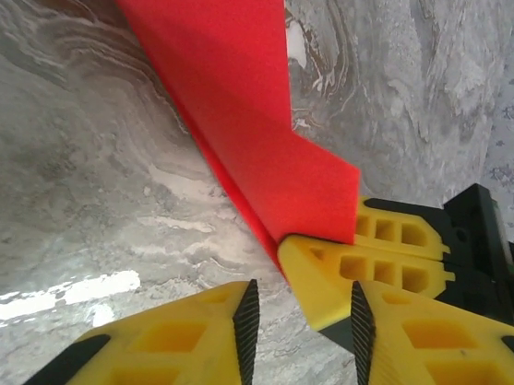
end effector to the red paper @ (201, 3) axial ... 5.2 centimetres
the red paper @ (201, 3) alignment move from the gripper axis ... left 3.2 centimetres; up 6.9 centimetres
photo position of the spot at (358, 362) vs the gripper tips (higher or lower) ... lower
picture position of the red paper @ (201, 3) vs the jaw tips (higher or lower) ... higher
